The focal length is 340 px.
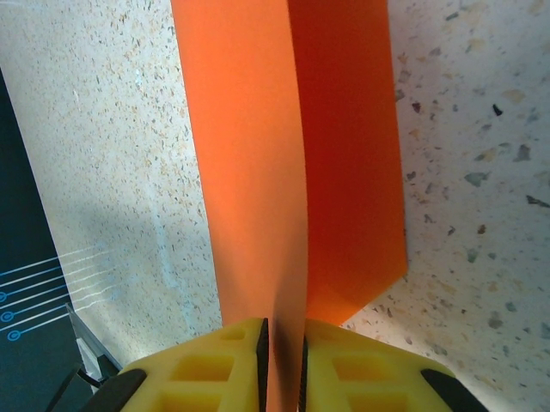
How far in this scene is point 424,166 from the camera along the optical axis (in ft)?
0.268

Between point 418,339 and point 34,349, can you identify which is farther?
point 34,349

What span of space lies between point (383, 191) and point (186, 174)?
0.368 ft

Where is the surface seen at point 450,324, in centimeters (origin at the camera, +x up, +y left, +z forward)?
(-3.0, -4.5, 8.7)

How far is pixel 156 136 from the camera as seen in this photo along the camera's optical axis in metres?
0.180

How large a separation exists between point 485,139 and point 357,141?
27 millimetres

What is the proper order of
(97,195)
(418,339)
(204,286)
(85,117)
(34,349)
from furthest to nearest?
1. (34,349)
2. (97,195)
3. (85,117)
4. (204,286)
5. (418,339)

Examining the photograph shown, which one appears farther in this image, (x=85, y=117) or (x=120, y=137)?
(x=85, y=117)

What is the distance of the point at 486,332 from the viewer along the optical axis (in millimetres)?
81

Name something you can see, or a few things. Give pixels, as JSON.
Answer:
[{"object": "paper", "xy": [249, 154]}]

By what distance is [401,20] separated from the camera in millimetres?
76

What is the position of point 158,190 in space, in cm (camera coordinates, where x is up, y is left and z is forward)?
(1.1, 6.9, 19.7)

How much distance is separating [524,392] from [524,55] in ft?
0.244

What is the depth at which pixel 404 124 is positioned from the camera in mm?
82

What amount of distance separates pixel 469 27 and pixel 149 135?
16.2 centimetres

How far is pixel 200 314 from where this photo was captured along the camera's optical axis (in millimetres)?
199

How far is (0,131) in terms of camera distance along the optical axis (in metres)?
0.551

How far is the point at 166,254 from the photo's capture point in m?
0.213
